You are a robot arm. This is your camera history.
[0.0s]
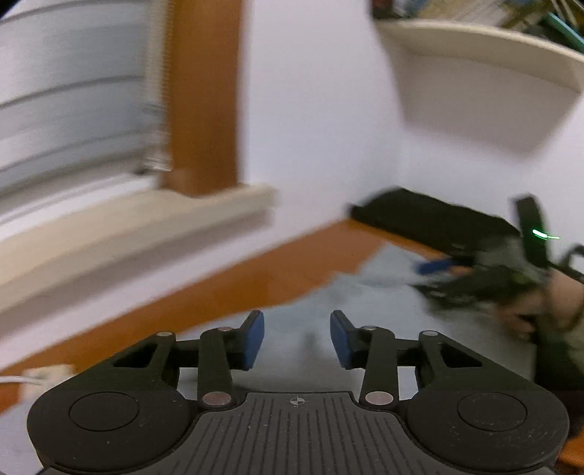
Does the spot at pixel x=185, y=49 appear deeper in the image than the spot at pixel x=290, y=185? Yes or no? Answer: No
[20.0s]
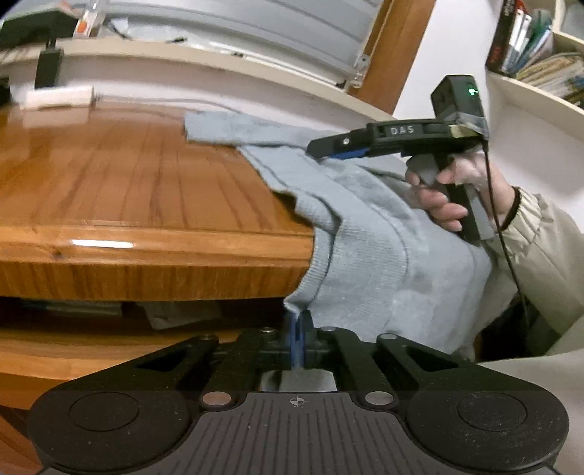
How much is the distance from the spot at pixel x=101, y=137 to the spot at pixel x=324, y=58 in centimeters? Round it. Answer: 54
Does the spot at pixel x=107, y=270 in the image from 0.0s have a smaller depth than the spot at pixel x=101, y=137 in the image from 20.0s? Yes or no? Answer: No
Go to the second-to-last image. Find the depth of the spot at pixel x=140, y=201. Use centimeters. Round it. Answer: 32
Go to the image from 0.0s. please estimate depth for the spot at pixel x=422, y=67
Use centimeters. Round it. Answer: 58
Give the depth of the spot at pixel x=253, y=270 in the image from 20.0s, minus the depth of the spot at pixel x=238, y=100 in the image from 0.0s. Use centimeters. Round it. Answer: -17
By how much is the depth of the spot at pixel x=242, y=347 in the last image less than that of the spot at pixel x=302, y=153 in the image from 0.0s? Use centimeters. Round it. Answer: 36
